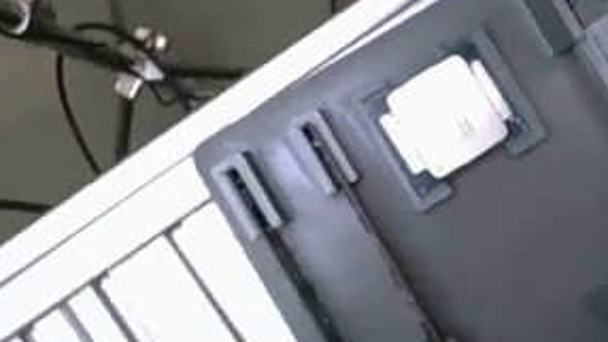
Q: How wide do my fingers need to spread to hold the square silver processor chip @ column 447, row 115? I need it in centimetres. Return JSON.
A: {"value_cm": 5.0}
